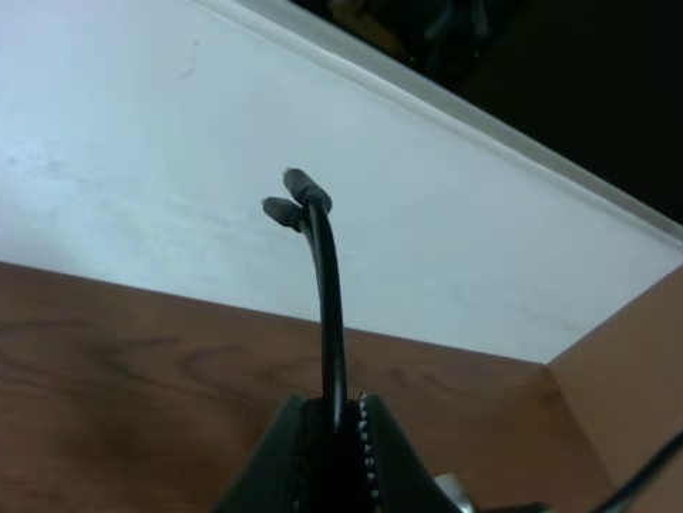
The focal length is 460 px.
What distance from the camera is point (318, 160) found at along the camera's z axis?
1.673ft

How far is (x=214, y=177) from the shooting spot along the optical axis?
0.494 meters

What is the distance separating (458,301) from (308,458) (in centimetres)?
72.4

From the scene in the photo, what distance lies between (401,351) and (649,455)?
19.15 inches

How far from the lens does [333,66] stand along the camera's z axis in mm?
438

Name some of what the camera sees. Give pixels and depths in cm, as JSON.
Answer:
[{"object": "white wall", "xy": [90, 157], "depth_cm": 44.7}]

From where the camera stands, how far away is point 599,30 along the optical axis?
2.365 feet

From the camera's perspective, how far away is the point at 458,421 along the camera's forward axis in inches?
29.37

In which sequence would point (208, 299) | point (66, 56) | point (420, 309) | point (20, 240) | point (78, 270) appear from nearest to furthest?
point (66, 56) → point (20, 240) → point (78, 270) → point (208, 299) → point (420, 309)

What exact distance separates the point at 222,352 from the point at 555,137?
0.660 metres

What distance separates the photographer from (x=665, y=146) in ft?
2.762

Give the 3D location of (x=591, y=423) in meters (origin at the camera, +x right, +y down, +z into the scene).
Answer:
(0.496, 0.333, 0.916)

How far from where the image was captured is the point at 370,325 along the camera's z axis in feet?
2.508

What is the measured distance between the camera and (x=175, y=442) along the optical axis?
1.576ft

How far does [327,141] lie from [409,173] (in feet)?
0.372

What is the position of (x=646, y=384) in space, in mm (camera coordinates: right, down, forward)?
(563, 235, 851)

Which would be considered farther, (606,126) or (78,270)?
(606,126)

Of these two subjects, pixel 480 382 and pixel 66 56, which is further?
pixel 480 382
